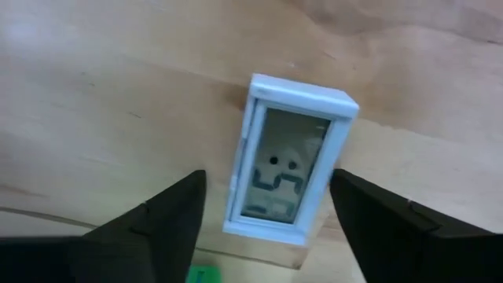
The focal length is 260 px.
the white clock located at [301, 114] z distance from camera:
83 mm
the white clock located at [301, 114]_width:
35 mm
